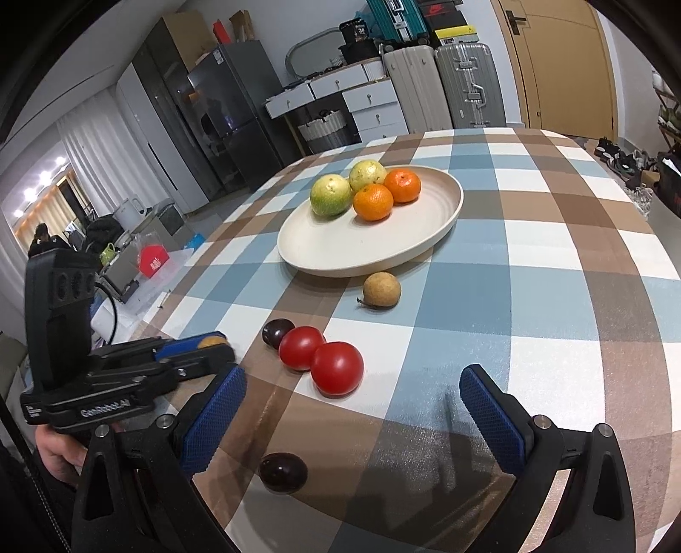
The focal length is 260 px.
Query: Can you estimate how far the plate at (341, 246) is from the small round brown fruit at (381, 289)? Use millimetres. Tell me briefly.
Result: Approximately 107 millimetres.
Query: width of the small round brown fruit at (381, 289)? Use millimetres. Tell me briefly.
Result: 29 millimetres
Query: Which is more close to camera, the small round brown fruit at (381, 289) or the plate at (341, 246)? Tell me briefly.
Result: Pretty sure it's the small round brown fruit.
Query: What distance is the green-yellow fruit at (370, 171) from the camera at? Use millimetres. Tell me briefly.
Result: 301 millimetres, roughly.
